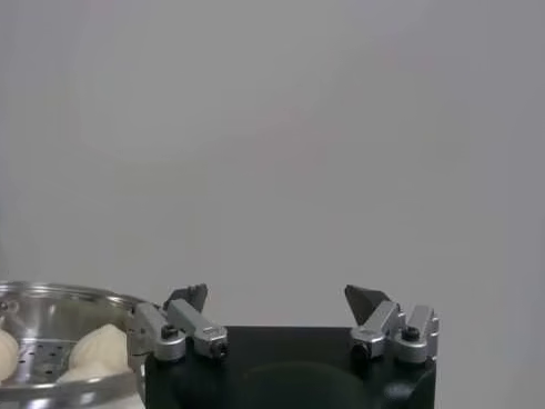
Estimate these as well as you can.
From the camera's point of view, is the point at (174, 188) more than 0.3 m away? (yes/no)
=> yes
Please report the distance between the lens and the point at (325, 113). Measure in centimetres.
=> 56.5 cm, roughly.
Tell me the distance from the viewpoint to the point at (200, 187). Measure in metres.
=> It's about 0.633 m away.
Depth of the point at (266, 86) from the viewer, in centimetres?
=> Approximately 61.4 cm.
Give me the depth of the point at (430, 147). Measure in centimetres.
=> I'd say 49.9 cm.
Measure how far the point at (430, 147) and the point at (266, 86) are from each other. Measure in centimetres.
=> Around 27.6 cm, point to point.
